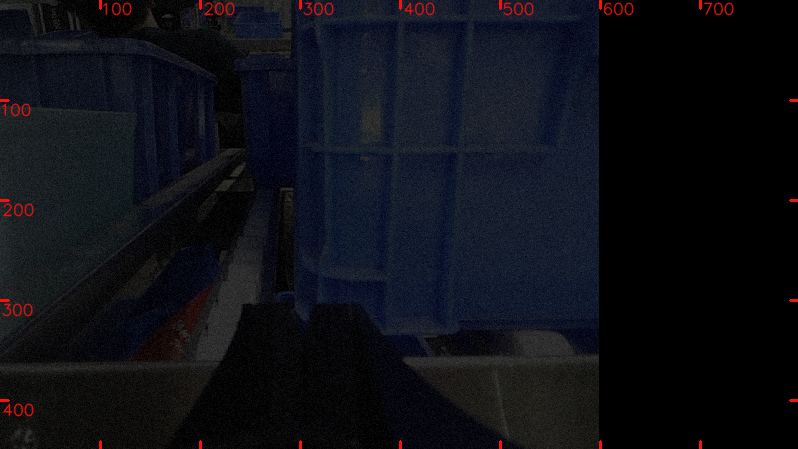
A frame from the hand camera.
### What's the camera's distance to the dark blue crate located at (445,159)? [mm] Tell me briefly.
About 206 mm from the camera.

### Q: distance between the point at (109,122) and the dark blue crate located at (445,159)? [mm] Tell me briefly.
Somewhere around 315 mm.

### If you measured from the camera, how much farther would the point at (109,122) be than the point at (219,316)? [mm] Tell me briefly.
129 mm more distance.

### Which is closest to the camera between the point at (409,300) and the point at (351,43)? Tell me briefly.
The point at (351,43) is nearer.

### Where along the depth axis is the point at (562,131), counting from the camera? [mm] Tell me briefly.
206 mm or so.

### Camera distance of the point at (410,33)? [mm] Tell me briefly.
Looks like 190 mm.

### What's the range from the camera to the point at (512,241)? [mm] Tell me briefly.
About 227 mm from the camera.

